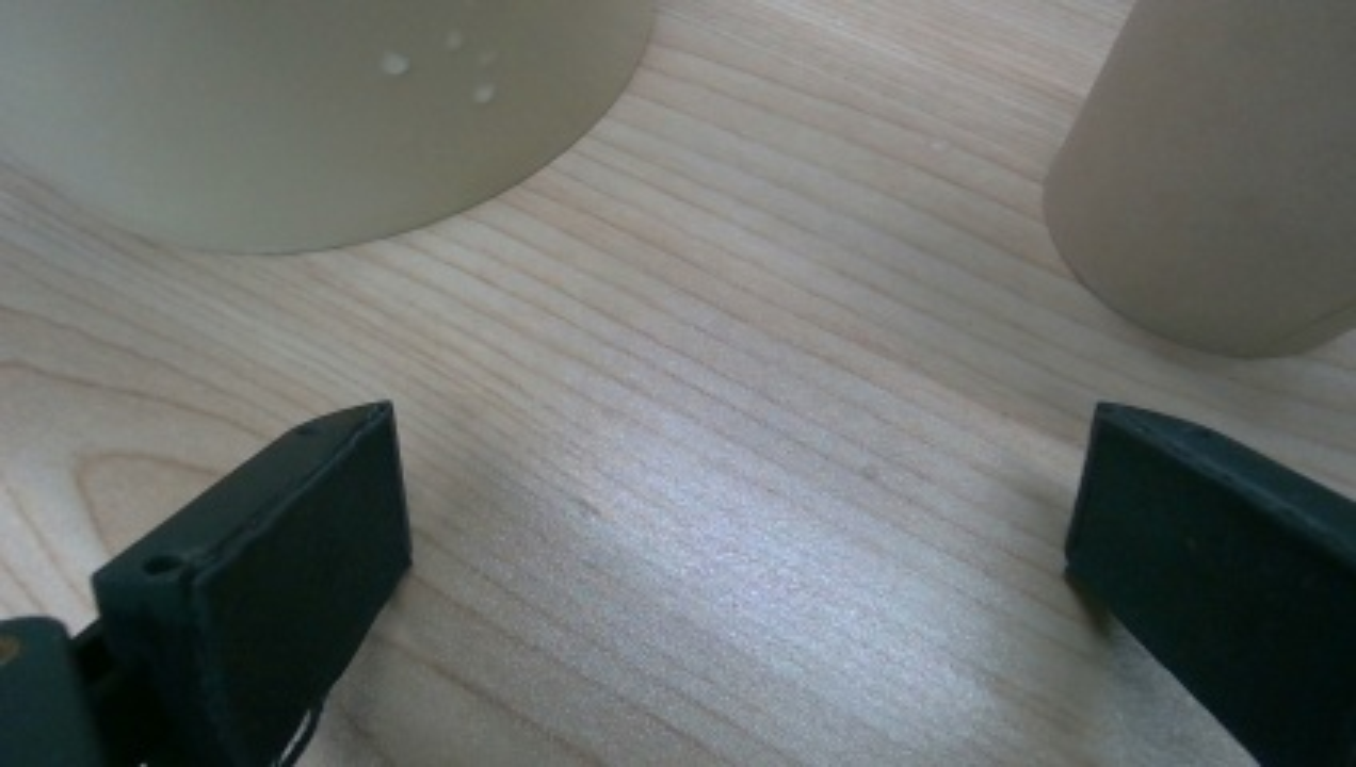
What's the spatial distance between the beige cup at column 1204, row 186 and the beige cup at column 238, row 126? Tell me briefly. My estimate is 130 mm.
